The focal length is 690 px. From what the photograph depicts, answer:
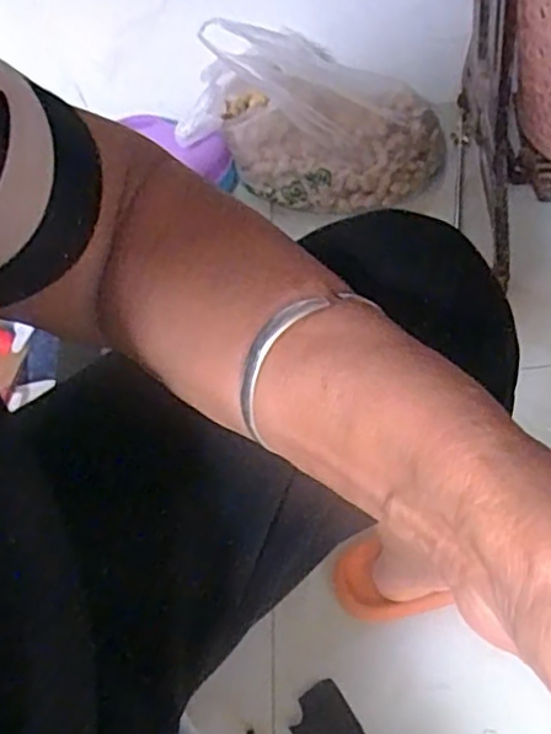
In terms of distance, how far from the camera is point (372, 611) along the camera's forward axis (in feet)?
2.030

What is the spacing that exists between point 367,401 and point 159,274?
0.104 metres

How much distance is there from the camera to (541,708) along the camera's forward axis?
1.781 feet

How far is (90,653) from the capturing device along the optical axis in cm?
29.0

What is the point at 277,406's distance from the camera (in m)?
0.225

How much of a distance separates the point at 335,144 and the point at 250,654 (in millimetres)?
657

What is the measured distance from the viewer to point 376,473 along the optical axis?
197 millimetres

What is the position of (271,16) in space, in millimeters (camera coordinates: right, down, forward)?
(6, -478, 1041)

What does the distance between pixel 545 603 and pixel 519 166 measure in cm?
89.1

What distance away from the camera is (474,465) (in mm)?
166

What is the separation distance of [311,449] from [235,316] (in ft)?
0.173

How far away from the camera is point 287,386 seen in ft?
0.725

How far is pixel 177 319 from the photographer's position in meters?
0.257

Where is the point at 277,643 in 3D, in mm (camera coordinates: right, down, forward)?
(4, 258, 623)

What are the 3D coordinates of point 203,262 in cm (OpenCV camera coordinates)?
(-2.3, -3.5, 25.8)

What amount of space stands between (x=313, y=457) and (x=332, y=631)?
0.455m

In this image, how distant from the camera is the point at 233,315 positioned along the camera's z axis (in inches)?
9.44
